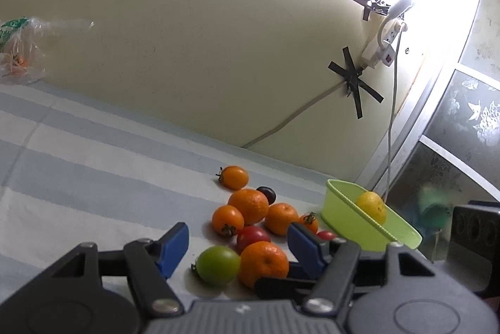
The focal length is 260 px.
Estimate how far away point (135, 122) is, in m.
0.37
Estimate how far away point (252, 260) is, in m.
0.18
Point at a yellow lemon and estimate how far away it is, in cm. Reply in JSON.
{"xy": [369, 202], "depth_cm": 39.5}
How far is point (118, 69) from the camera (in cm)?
38.7
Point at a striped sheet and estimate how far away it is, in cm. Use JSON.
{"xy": [54, 168], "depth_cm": 18.5}
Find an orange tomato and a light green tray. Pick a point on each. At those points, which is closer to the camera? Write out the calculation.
Orange tomato: at (227, 221), depth: about 22.4 cm
Light green tray: at (342, 214), depth: about 34.9 cm
Depths: 22.4 < 34.9
Answer: orange tomato
